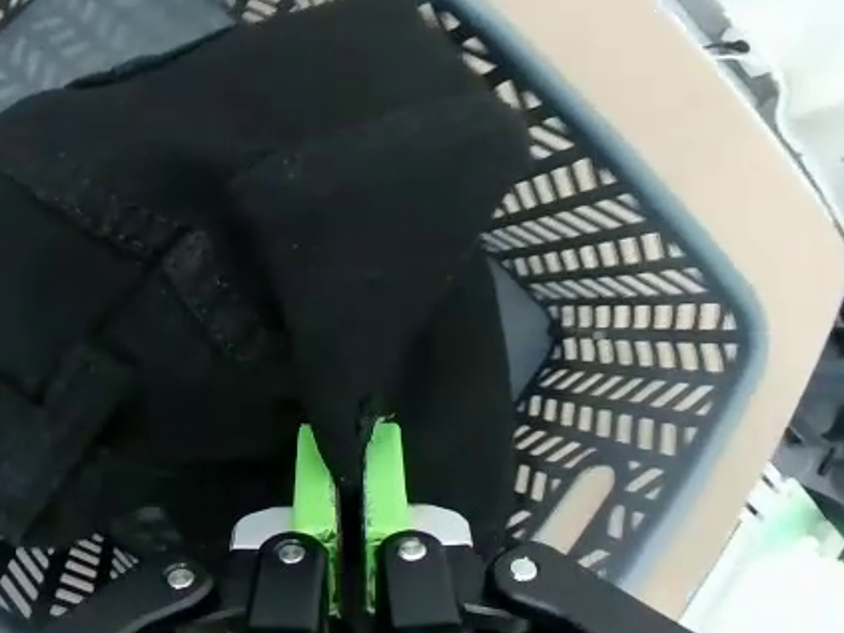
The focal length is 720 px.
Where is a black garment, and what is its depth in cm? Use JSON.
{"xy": [92, 304], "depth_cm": 15.3}
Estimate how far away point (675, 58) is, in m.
0.373
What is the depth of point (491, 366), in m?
0.171
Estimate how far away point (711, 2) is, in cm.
139.1
